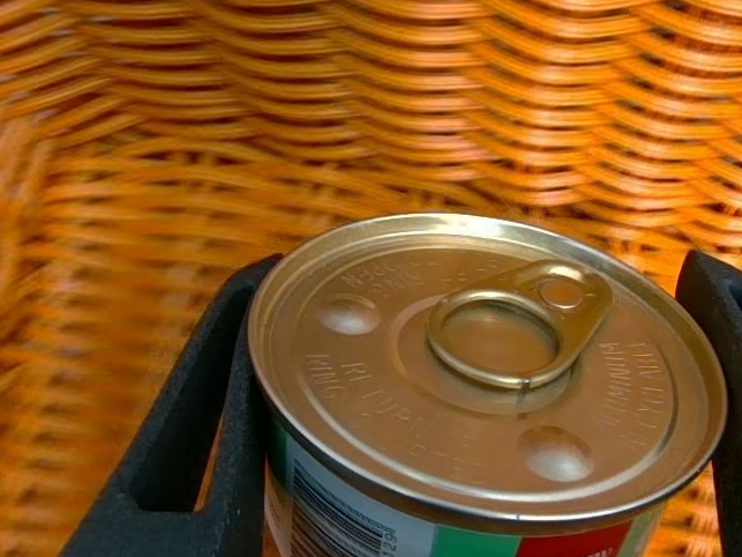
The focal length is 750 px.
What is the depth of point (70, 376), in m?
0.15
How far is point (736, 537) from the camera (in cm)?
9.3
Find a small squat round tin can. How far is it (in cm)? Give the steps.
Location: (492, 380)
Edge pixels: (255, 299), (643, 547)
Size in the image = √((643 − 255)² + (547 − 299)²) = 460 px
Real size ≈ 5.9 cm
Depth = focal length × real size / size in the image = 750 × 5.9 / 460 = 9.6 cm
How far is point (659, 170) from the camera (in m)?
0.14
